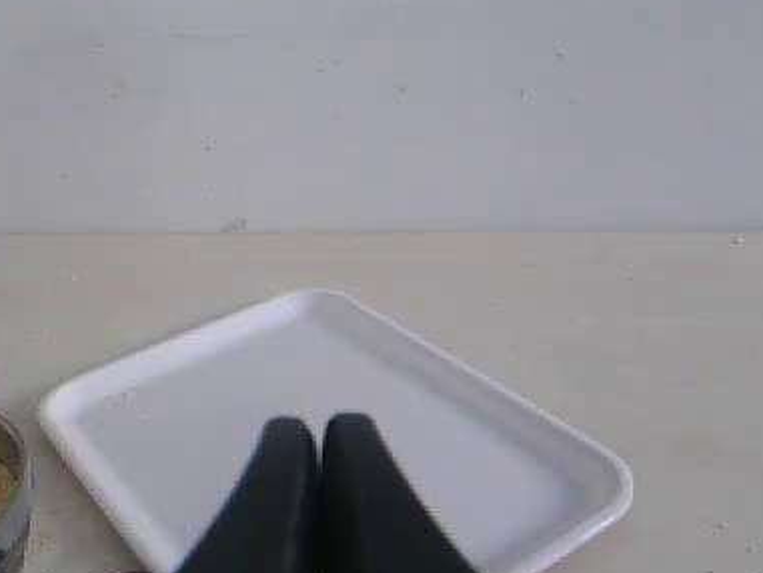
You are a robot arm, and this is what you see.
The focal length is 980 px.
I need to know whether the tray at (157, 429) is less than 25 cm from the hand's fingertips. (Y/N)
N
